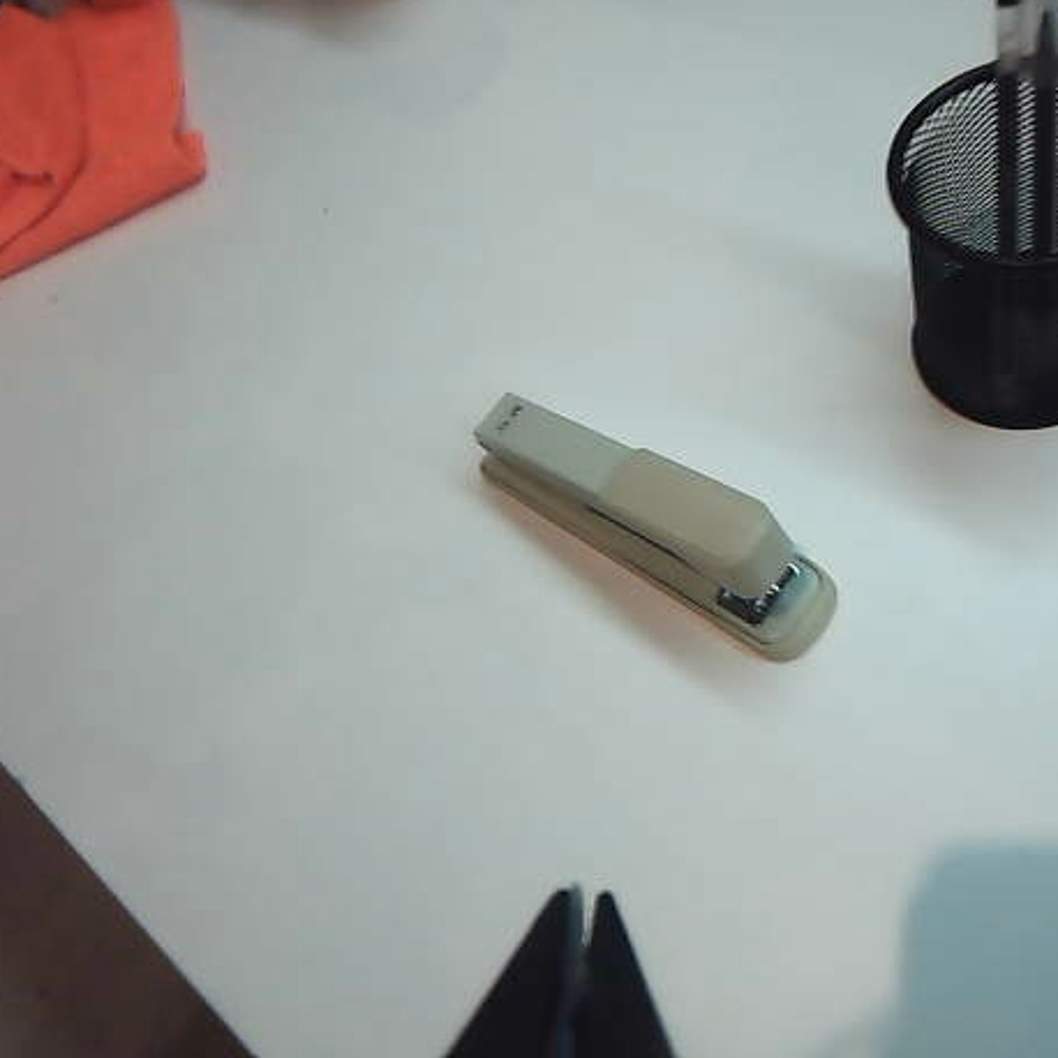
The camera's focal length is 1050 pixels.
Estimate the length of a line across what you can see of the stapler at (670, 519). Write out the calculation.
Physical size ~ 15.7 cm
Opposite edges: (495, 408), (828, 620)
Size in pixels = sqrt((828 - 495)**2 + (620 - 408)**2) = 395 px
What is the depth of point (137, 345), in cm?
54.1
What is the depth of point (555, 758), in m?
0.381
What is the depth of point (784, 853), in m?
0.346
